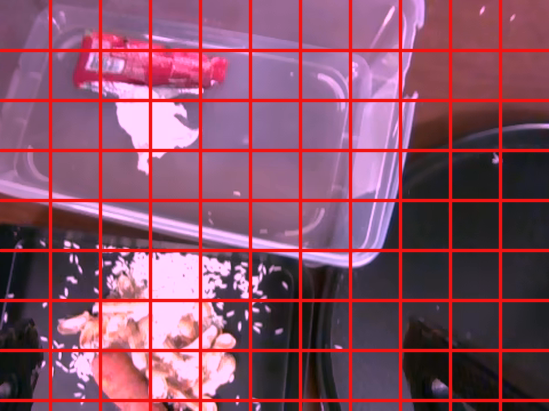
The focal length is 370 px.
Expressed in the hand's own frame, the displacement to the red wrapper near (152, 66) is 6.5cm left, 3.8cm up and 29.0cm forward.
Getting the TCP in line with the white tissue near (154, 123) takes 5.6cm left and 0.0cm up.
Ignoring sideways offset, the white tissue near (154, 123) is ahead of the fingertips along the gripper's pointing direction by 22.7cm.
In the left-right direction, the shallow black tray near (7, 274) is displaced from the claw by 19.3cm left.
